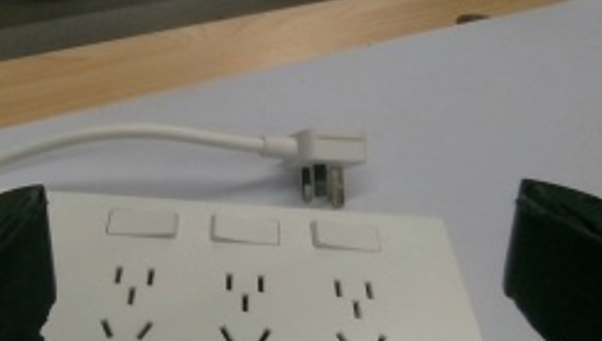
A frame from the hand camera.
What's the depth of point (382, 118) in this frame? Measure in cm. roughly 34.7 cm
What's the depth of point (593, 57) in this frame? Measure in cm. roughly 44.5 cm
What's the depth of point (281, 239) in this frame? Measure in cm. roughly 23.2 cm
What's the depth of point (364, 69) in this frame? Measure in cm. roughly 38.3 cm
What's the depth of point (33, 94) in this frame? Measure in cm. roughly 34.0 cm
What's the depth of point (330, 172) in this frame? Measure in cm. roughly 28.0 cm
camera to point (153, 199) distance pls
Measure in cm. roughly 23.4 cm
